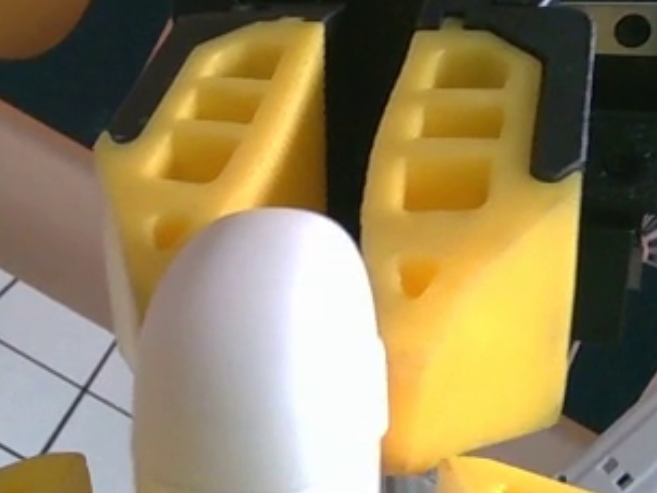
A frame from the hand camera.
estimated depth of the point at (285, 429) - 2.8 inches.
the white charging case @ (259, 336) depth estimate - 2.8 inches.
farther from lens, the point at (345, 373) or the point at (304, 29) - The point at (304, 29).
